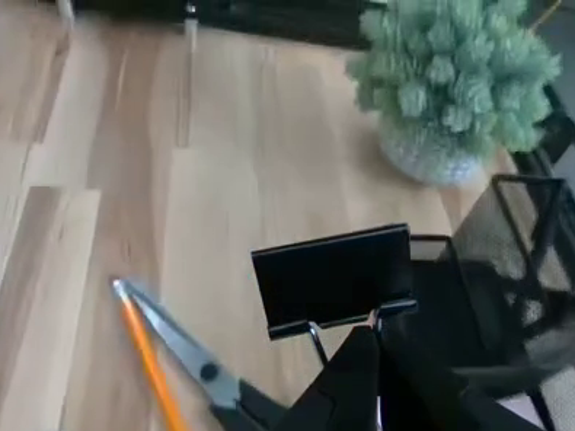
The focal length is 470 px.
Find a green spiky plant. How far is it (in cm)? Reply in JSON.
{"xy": [453, 73], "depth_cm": 30.9}
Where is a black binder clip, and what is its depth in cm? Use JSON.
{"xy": [332, 277], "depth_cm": 11.0}
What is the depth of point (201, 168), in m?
0.355
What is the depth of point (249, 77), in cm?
43.0
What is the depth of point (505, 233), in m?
0.277
